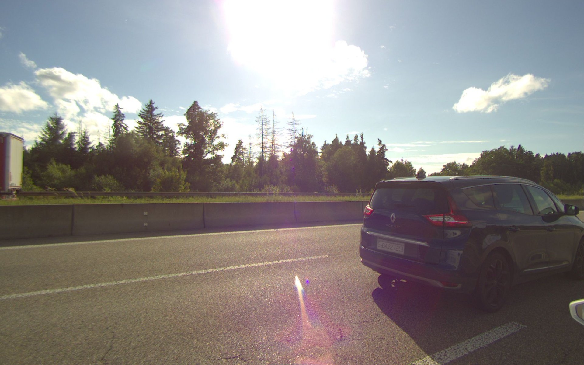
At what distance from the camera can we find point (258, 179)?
66.3 meters

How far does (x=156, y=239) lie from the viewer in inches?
294

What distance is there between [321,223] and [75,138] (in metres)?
77.0

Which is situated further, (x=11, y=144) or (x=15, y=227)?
(x=11, y=144)

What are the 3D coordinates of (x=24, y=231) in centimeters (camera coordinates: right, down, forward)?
(-677, 113, 752)

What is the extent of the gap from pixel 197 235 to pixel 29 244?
361cm

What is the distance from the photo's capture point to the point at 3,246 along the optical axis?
6.44 metres

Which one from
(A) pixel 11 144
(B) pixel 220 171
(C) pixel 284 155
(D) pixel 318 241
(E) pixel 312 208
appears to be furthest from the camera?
(C) pixel 284 155

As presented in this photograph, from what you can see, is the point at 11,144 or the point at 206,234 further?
the point at 11,144

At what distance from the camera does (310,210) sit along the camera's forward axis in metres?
12.1

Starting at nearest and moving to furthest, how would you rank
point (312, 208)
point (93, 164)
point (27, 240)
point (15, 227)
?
point (27, 240) → point (15, 227) → point (312, 208) → point (93, 164)

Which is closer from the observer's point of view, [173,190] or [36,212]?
[36,212]

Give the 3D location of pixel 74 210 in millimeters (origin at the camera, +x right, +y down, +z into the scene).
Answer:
(-6014, 686, 8182)

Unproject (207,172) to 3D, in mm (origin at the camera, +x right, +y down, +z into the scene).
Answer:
(-18953, -2476, 65682)

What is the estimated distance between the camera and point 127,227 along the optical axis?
867 centimetres

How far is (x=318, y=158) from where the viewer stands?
7869 centimetres

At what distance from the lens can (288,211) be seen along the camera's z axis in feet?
38.0

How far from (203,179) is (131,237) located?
53299mm

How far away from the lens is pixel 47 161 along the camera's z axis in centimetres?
1670

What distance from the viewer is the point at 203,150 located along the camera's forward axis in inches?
2719

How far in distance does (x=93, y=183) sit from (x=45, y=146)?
35379 mm

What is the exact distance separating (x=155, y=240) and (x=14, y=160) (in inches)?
576

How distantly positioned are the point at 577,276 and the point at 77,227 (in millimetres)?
11104
